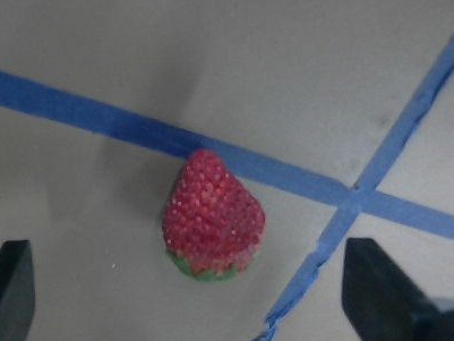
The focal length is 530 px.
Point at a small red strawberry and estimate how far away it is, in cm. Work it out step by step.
Pixel: (213, 227)
Edge pixels: (188, 273), (235, 178)
Size in pixels = sqrt((235 - 188)**2 + (273 - 178)**2) = 106 px
Real size ~ 3.2 cm
Depth = focal length * real size / size in pixels = 530 * 3.2 / 106 = 16.0 cm
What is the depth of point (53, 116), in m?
0.15
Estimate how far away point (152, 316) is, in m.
0.20
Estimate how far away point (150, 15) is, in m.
0.14
